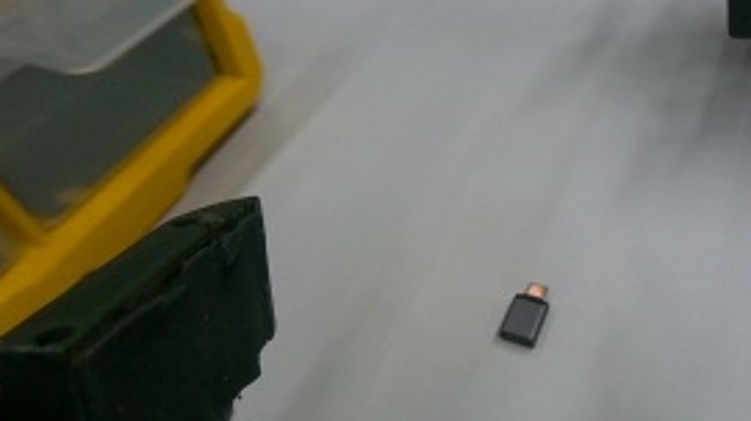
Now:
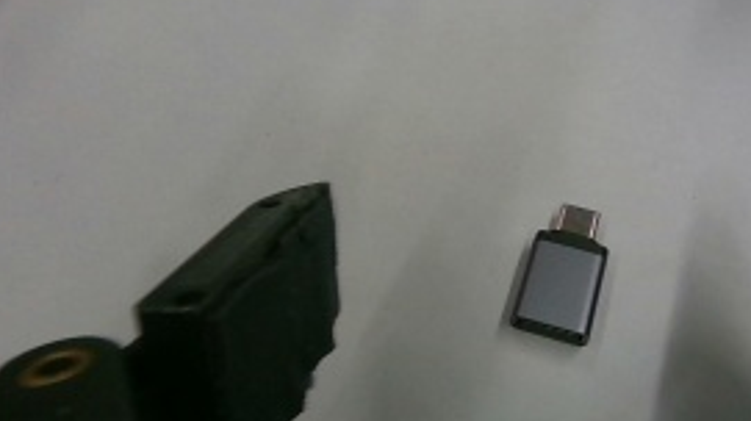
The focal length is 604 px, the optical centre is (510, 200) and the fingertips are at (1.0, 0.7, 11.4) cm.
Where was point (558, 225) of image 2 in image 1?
[527, 292]
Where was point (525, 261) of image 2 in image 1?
[509, 308]
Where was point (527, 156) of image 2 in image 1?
[516, 259]
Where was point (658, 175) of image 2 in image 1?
[583, 270]
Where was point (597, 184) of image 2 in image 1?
[549, 274]
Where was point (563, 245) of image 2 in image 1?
[527, 300]
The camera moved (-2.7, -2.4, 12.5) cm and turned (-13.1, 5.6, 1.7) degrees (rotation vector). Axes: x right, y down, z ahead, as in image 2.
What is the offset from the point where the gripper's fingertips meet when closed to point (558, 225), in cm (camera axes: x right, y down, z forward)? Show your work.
Match in image 1: (527, 292)
Lens distortion: small
Corrected for the turn = (527, 292) rotated by (13.1, -5.6, -1.7) degrees = (468, 153)
Shift in x = 468 - 558 = -90 px
Pixels from centre = 468 - 510 = -42 px
Depth = (focal length × move right - pixels from centre × move ahead) / shift = (604 × (-2.7) - (-42) × 12.5) / (-90) = (-1630.8 - (-525)) / (-90) = -1105.8 / (-90) = 12.3 cm
Right of the camera = (x - centre x) × depth / focal length = (558 - 510) × 12.3 / 604 = 1.0 cm
Down from the camera = (y - centre y) × depth / focal length = (225 - 200) × 12.3 / 604 = 0.5 cm
Offset = (right, down, depth) - fingertips = (1.0, 0.5, 12.3) - (1.0, 0.7, 11.4) = (0.0, -0.2, 0.9) cm
If I closed now, would that point be between the fingertips? maybe
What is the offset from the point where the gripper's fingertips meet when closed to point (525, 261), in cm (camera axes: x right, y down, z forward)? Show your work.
Match in image 1: (509, 308)
Lens distortion: small
Corrected for the turn = (509, 308) rotated by (13.1, -5.6, -1.7) degrees = (451, 170)
Shift in y = 170 - 261 = -91 px
Pixels from centre = 170 - 200 = -30 px
Depth = (focal length × move down - pixels from centre × move ahead) / shift = (604 × (-2.4) - (-30) × 12.5) / (-91) = (-1449.6 - (-375)) / (-91) = -1074.6 / (-91) = 11.8 cm
Right of the camera = (x - centre x) × depth / focal length = (525 - 510) × 11.8 / 604 = 0.3 cm
Down from the camera = (y - centre y) × depth / focal length = (261 - 200) × 11.8 / 604 = 1.2 cm
Offset = (right, down, depth) - fingertips = (0.3, 1.2, 11.8) - (1.0, 0.7, 11.4) = (-0.7, 0.5, 0.4) cm
If I closed now, would that point be between the fingertips? yes
